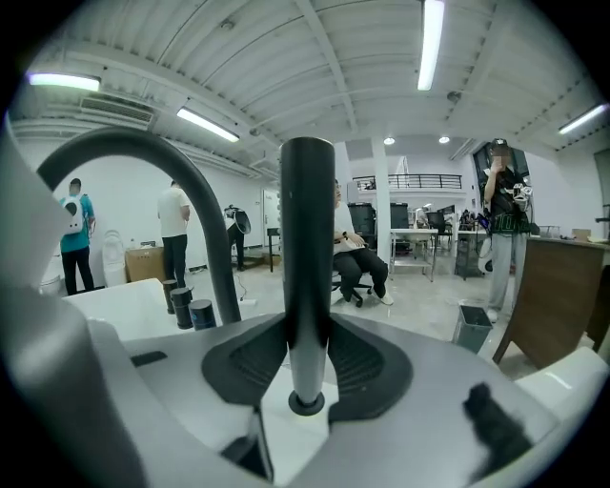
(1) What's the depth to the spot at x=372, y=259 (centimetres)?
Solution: 126.8 centimetres
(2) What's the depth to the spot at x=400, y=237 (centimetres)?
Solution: 219.5 centimetres
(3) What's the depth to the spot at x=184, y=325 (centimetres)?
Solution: 23.7 centimetres
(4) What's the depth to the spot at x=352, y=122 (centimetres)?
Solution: 207.7 centimetres
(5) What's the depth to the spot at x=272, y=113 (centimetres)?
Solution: 206.4 centimetres
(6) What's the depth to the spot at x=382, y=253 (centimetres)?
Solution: 236.3 centimetres
